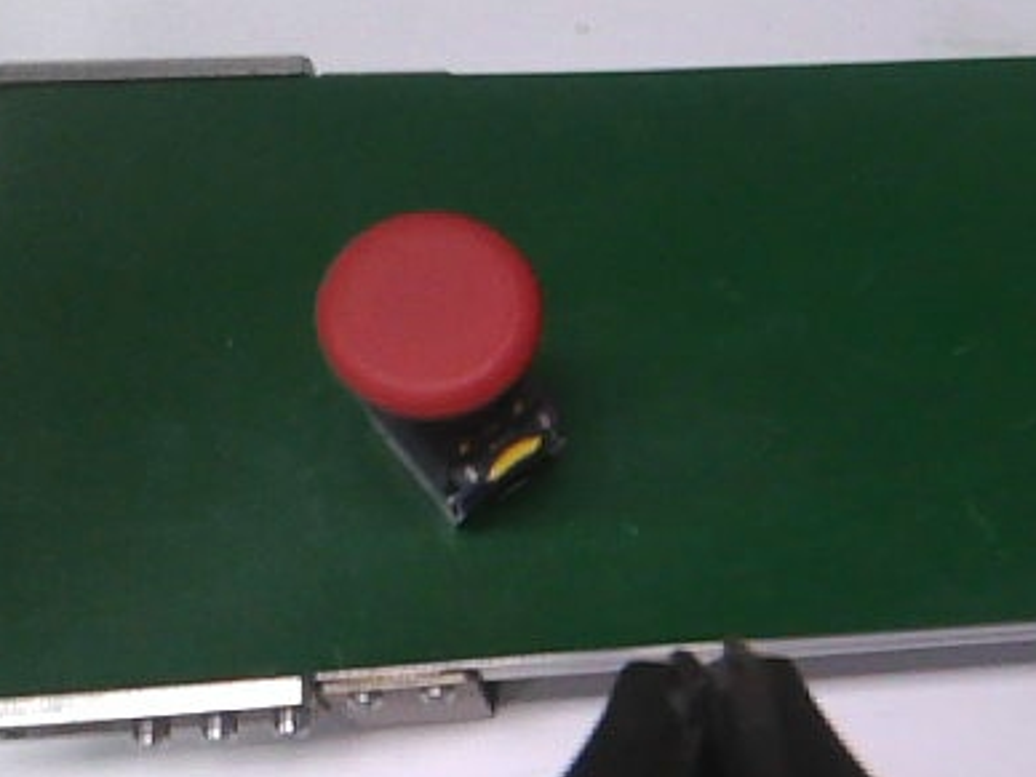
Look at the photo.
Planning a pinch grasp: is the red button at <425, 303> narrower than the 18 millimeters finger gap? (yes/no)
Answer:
No
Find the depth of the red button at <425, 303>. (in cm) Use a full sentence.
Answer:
The z-distance from the camera to the red button at <425, 303> is 23.0 centimeters.
